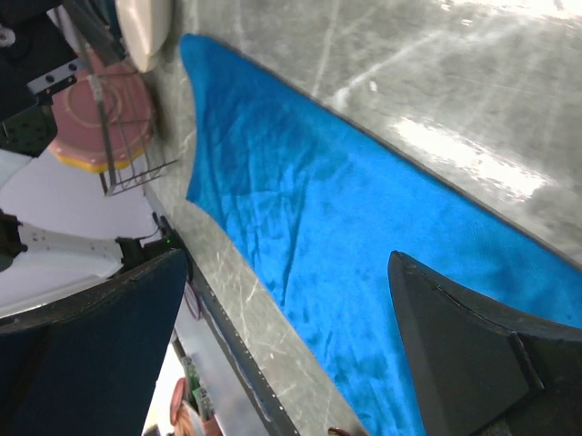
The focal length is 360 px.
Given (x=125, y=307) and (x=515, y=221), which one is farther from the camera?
(x=515, y=221)

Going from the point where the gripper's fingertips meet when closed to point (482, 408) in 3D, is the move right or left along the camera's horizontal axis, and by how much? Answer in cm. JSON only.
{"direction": "right", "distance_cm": 4.4}

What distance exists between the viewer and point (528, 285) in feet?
0.528

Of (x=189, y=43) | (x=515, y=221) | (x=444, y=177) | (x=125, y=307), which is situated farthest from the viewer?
(x=189, y=43)

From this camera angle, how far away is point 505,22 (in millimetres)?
143

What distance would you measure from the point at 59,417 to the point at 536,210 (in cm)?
17.7

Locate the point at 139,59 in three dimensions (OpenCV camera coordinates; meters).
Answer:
(-0.234, -0.232, 0.524)

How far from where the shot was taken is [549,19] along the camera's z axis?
131 mm

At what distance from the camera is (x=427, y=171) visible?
194 millimetres

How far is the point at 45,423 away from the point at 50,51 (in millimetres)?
318

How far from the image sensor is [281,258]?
371 millimetres

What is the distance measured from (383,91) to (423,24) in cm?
4.1

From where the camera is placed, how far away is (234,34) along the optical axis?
0.337m

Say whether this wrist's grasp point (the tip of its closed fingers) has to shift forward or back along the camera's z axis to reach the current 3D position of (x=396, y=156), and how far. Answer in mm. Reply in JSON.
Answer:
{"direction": "forward", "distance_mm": 59}

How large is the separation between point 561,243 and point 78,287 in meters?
1.140

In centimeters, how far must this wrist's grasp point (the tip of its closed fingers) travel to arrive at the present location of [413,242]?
9.8

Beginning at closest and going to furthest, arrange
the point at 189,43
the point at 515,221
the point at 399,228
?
the point at 515,221 → the point at 399,228 → the point at 189,43

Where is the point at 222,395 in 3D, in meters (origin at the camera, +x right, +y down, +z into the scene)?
(-0.176, 0.417, 0.824)

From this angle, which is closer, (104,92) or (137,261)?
(104,92)

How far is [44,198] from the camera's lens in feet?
2.874

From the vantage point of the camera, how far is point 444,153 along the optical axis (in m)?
0.182

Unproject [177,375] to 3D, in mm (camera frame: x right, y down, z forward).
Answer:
(-419, 557, 1237)

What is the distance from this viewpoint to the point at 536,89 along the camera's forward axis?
0.140 meters

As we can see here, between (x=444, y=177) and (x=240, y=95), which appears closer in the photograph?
(x=444, y=177)

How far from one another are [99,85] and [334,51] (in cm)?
47.1

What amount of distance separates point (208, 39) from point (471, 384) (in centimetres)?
39.8

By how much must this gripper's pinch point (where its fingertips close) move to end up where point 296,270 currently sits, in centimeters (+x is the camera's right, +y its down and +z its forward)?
(0.3, 3.4, 19.6)
